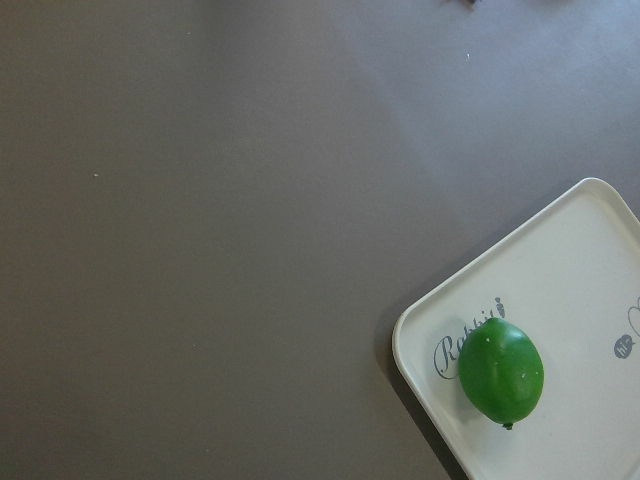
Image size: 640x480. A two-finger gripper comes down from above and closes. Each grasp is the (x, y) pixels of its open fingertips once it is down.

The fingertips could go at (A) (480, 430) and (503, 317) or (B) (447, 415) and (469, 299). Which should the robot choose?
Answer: A

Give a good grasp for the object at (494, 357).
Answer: [[473, 309], [508, 434]]

